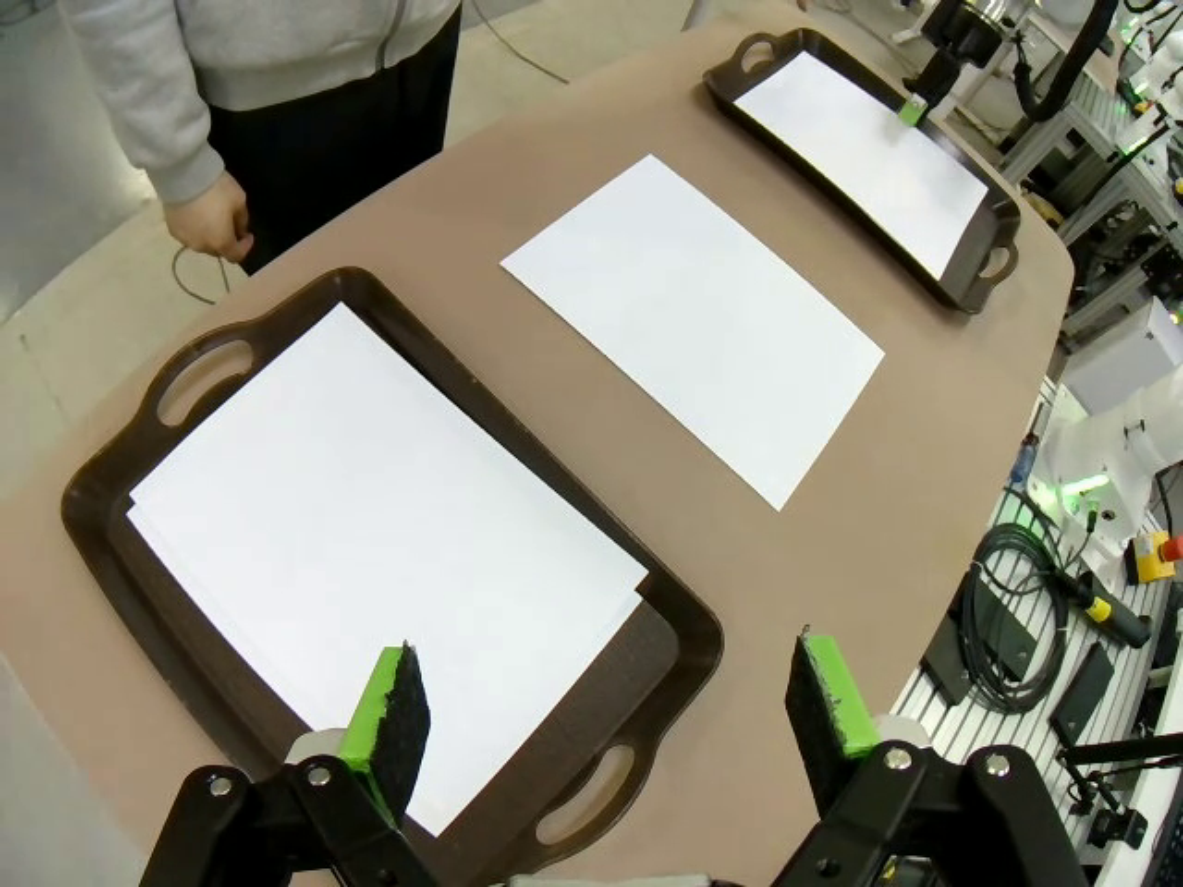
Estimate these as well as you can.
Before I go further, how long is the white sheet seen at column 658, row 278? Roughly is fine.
30 cm.
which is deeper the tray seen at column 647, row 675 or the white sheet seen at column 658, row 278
The white sheet.
